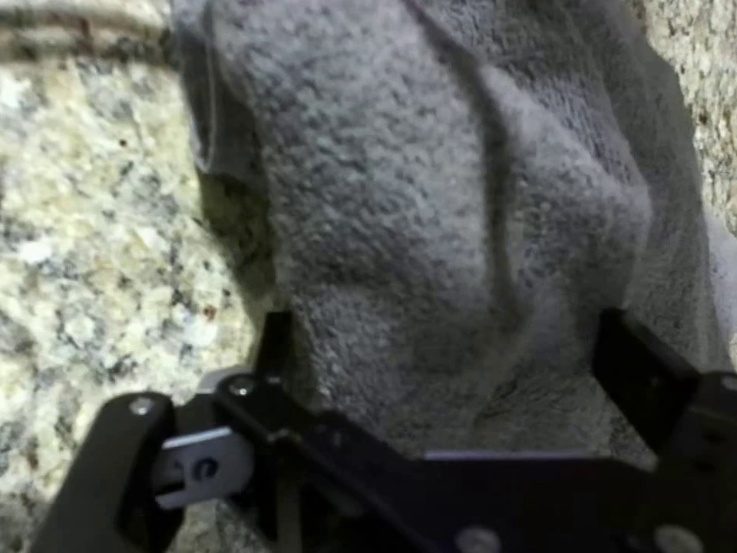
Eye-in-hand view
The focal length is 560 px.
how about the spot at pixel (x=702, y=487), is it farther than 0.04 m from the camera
yes
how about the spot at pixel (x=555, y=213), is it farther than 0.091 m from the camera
yes
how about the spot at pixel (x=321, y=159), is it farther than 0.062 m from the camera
yes
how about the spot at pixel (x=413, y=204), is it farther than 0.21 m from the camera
no
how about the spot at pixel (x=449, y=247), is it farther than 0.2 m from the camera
no
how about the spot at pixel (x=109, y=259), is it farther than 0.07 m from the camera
yes
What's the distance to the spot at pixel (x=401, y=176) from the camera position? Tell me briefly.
Estimated at 0.13 m.
